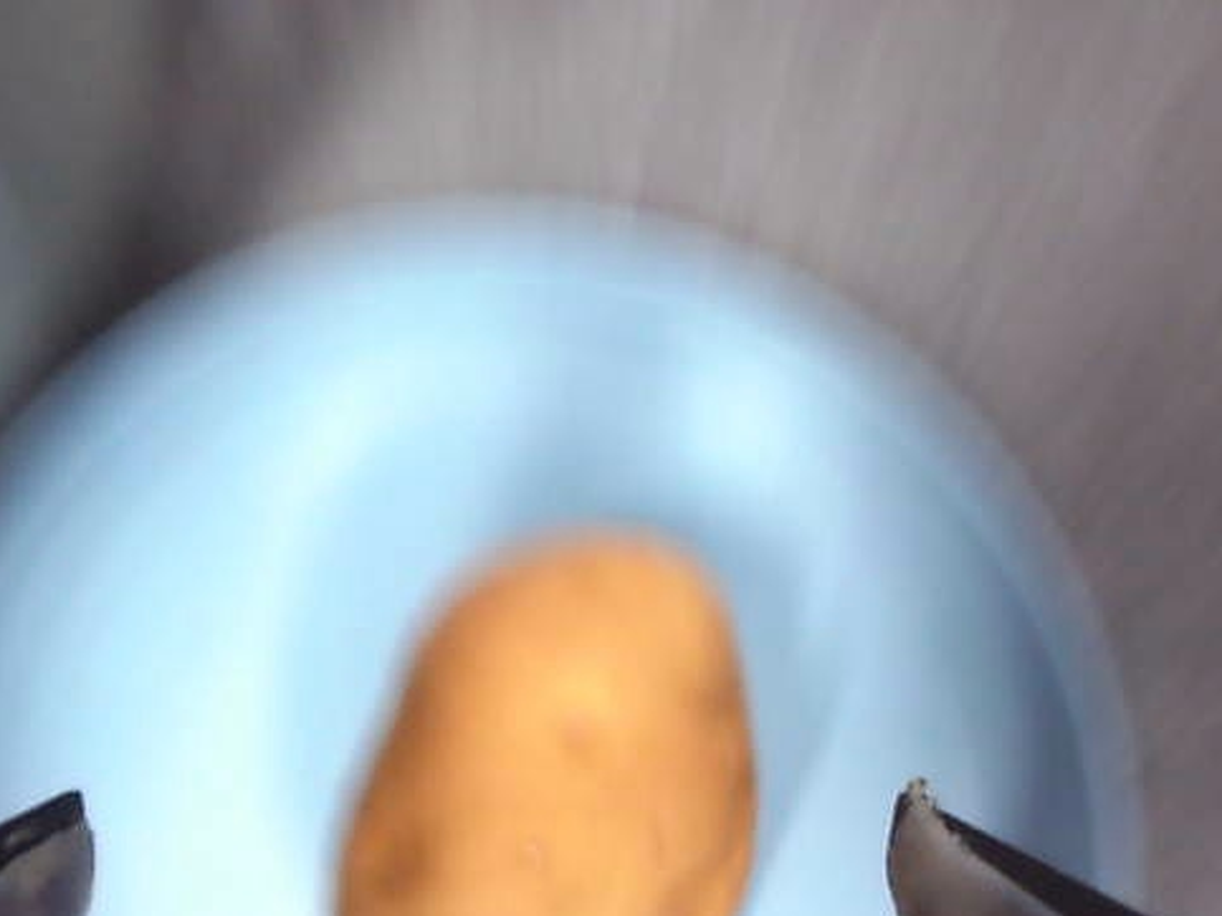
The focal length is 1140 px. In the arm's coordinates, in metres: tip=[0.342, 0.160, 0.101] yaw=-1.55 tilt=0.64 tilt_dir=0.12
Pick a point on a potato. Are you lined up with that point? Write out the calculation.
Potato: at (550, 836)
Where the gripper would land if lowered straight down: (505, 838)
Offset right in the image ~ 0.006 m
Offset up in the image ~ 0.000 m
Image right, in the arm's axes = (cos(yaw), sin(yaw)) = (cos(-1.55), sin(-1.55)) = (0.021, -1.000)
Image up, in the arm's axes = (-sin(yaw), cos(yaw)) = (1.000, 0.021)
Move = offset right * image right + offset up * image up = 0.006 * (0.021, -1.000) + 0.000 * (1.000, 0.021) = (0.000, -0.006) m
Target = tip + move = (0.342, 0.160) + (0.000, -0.006) = (0.342, 0.154) m
Distance to move = sqrt(0.000**2 + (-0.006)**2) = 0.006 m
Lined up (within 0.02 m)? 0.006 < 0.02, so yes
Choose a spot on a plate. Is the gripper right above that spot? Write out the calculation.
Plate: at (170, 633)
Where the gripper would land if lowered straight down: (505, 838)
Offset right in the image ~ -0.068 m
Offset up in the image ~ 0.041 m
Image right, in the arm's axes = (cos(yaw), sin(yaw)) = (cos(-1.55), sin(-1.55)) = (0.021, -1.000)
Image up, in the arm's axes = (-sin(yaw), cos(yaw)) = (1.000, 0.021)
Move = offset right * image right + offset up * image up = -0.068 * (0.021, -1.000) + 0.041 * (1.000, 0.021) = (0.040, 0.069) m
Target = tip + move = (0.342, 0.160) + (0.040, 0.069) = (0.382, 0.229) m
Distance to move = sqrt(0.040**2 + 0.069**2) = 0.080 m
Lined up (within 0.02 m)? 0.080 >= 0.02, so no
